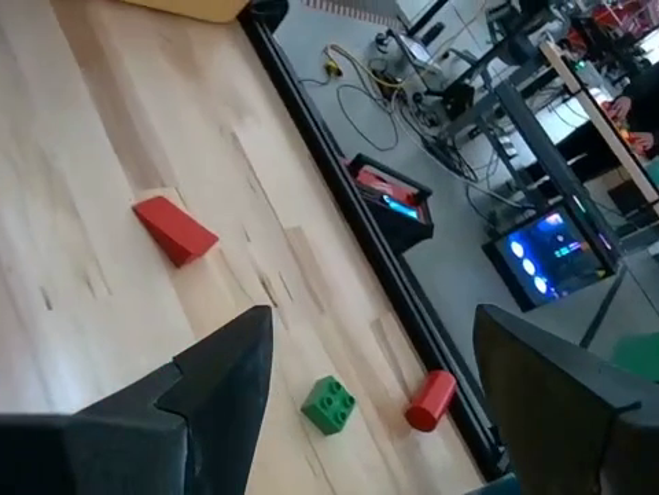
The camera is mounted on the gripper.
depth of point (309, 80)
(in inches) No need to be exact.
96

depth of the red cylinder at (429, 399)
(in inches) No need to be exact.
17

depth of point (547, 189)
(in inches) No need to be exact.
122

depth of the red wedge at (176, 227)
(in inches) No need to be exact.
13

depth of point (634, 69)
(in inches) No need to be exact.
114

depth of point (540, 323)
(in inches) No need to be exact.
111

